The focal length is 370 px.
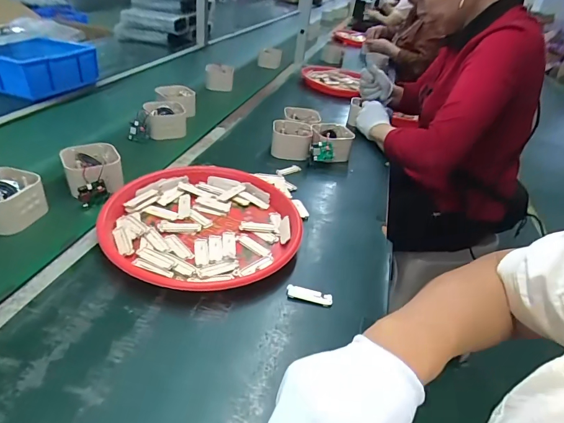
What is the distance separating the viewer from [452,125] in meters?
0.78

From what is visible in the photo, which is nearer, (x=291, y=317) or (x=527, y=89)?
(x=291, y=317)

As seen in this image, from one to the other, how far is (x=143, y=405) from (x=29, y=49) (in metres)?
1.08

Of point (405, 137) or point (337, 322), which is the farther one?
point (405, 137)

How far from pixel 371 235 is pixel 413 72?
1.57 m

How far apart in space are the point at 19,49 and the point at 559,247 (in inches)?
49.85

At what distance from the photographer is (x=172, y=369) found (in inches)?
14.99

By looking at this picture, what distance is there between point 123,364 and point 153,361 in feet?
0.10

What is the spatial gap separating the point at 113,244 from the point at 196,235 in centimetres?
11.5

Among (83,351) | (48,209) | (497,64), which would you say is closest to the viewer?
(83,351)

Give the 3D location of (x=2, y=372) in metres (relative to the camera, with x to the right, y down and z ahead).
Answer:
(-0.273, 0.158, 0.353)

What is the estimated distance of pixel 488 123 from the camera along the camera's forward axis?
0.82m

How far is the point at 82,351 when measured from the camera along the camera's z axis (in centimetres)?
38.3

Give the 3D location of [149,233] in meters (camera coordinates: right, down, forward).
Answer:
(-0.192, 0.032, 0.527)

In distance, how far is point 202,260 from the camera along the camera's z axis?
507 millimetres

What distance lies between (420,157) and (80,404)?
2.500 feet

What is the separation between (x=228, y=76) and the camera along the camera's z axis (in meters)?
1.16

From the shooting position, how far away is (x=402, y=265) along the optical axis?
1007mm

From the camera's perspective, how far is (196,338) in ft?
1.36

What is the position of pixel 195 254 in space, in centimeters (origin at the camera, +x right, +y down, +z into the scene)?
(-12.3, 6.1, 51.7)

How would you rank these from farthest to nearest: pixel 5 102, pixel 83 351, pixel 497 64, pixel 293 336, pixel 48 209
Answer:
pixel 5 102
pixel 497 64
pixel 48 209
pixel 293 336
pixel 83 351

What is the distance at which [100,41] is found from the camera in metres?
1.61

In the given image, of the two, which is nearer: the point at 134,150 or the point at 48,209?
the point at 48,209
